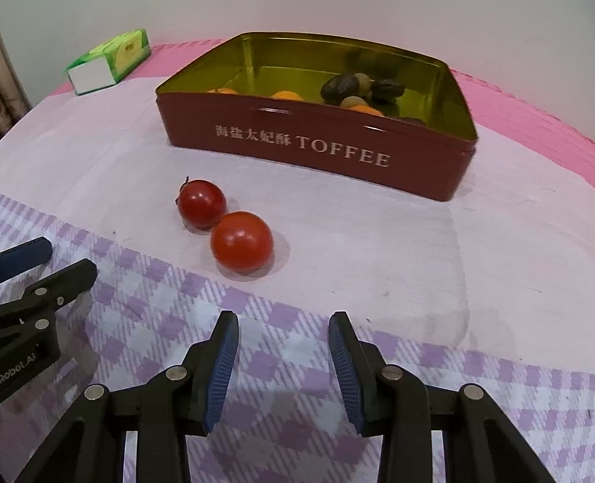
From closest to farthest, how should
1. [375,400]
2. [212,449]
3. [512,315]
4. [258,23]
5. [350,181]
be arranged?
[375,400] → [212,449] → [512,315] → [350,181] → [258,23]

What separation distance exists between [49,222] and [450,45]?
0.528 meters

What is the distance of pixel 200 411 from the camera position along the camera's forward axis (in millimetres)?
62

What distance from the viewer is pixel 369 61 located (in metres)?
0.260

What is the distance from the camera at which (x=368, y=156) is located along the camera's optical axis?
0.549ft

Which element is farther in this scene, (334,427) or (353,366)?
(334,427)

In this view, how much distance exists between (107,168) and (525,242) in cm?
34.1

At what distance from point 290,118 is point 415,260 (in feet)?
0.366

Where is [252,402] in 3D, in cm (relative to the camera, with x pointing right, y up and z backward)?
(-1.9, -7.1, -10.9)

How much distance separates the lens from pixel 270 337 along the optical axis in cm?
12.6

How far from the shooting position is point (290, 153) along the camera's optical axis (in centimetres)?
18.5

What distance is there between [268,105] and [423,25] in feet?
1.097

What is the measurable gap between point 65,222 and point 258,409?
195 millimetres

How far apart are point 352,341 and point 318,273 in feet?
0.181

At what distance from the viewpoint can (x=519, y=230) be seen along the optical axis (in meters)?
0.164

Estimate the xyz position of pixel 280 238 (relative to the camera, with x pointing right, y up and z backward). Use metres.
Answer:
(-0.010, 0.001, -0.158)

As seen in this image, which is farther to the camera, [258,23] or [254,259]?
[258,23]

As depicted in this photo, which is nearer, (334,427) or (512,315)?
(334,427)

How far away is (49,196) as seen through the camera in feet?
0.603

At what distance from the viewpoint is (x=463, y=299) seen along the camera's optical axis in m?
0.136

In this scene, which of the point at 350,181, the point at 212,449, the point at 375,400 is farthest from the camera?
the point at 350,181

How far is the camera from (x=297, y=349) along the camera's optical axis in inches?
4.85

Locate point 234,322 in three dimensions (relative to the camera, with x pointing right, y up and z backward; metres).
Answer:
(-0.025, -0.033, -0.110)
